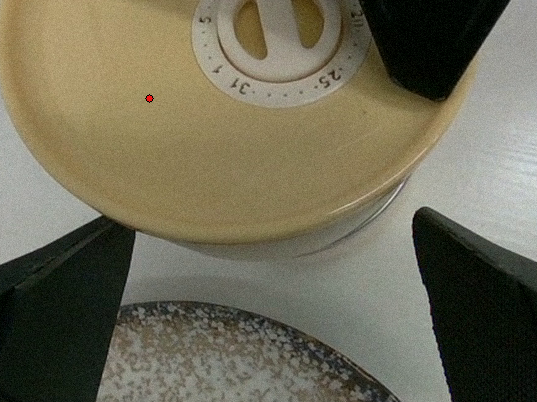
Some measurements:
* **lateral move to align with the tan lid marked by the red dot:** 28mm left.
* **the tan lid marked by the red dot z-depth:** 113mm.
